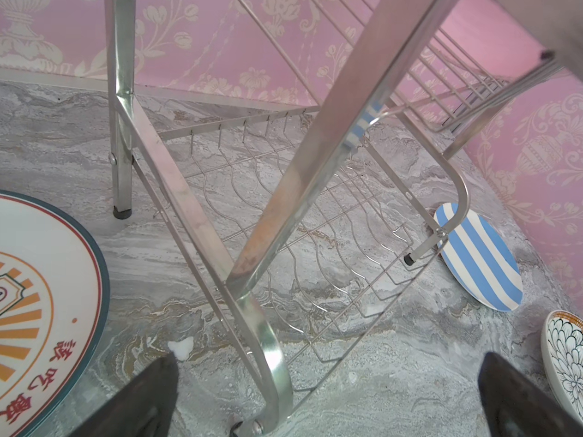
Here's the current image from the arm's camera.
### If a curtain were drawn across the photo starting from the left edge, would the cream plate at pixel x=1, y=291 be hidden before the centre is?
yes

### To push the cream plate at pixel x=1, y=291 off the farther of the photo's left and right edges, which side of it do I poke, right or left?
left

